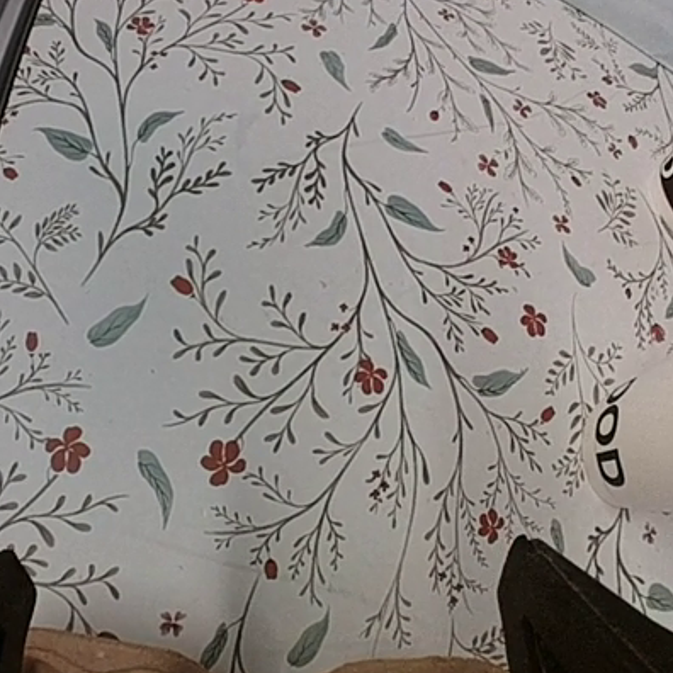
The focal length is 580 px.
the cup at 668,446 lateral position vs fingertips: right by 16.3 cm
fingers to the cup at 668,446 forward along the approach axis: 7.6 cm
